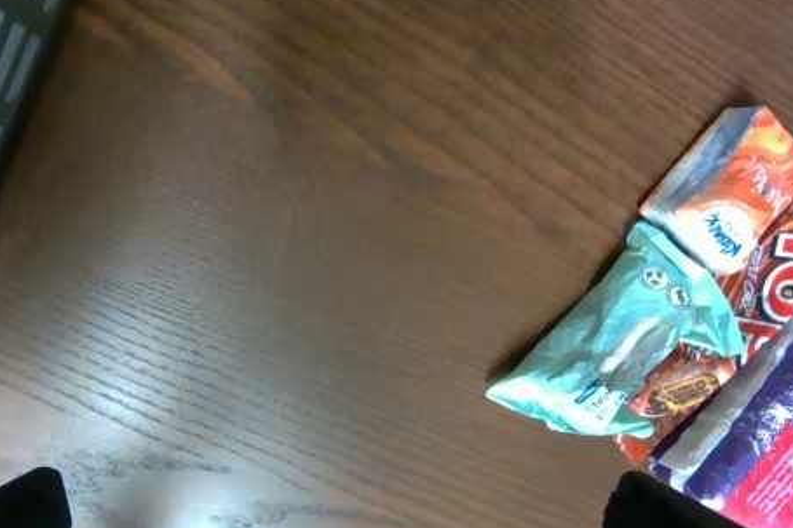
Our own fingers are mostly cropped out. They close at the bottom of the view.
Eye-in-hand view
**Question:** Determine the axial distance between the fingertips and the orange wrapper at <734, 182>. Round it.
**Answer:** 8 in along the approach axis.

